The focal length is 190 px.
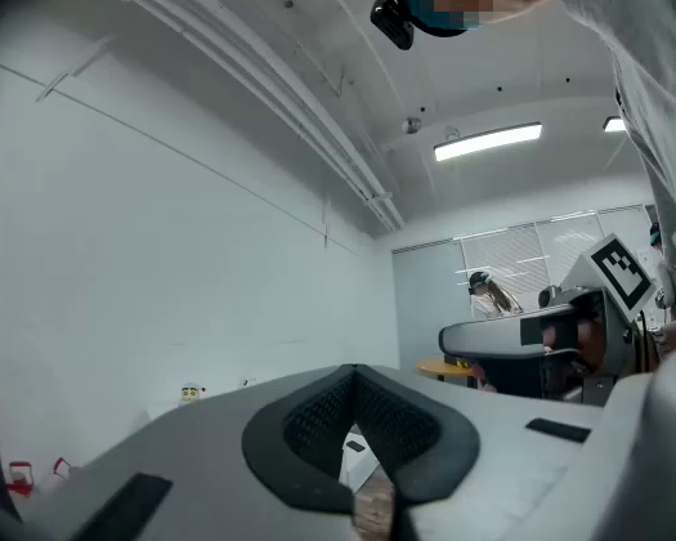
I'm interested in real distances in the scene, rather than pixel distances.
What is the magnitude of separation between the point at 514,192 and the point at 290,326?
3.390m

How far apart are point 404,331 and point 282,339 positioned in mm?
1864

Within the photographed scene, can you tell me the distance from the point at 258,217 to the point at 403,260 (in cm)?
217.4

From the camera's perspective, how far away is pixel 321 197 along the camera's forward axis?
213.4 centimetres

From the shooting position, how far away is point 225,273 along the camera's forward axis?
3.750 ft

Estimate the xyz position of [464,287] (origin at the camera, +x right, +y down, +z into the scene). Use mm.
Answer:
(1702, 236, 2309)

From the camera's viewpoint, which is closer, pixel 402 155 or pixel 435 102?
pixel 435 102

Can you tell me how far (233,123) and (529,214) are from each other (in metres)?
3.576

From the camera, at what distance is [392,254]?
9.710ft

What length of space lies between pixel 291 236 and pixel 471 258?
7.612 feet

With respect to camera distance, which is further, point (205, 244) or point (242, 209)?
point (242, 209)

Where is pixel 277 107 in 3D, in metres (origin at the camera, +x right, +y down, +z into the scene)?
(-0.477, -1.215, 1.192)

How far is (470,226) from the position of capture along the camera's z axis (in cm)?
238.1

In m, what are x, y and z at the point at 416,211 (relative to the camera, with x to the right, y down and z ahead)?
(1.238, -0.942, 2.868)

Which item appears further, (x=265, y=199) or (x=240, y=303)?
(x=265, y=199)

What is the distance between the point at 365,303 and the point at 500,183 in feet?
8.979

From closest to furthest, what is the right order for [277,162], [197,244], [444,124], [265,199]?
[197,244], [265,199], [277,162], [444,124]

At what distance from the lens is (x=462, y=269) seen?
2360 mm

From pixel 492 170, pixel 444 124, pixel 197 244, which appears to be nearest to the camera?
pixel 197 244

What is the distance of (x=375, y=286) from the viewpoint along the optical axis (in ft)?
9.640

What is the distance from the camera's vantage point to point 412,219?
9.451ft

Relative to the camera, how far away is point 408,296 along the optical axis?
2692 millimetres

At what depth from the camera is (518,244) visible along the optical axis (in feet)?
6.427
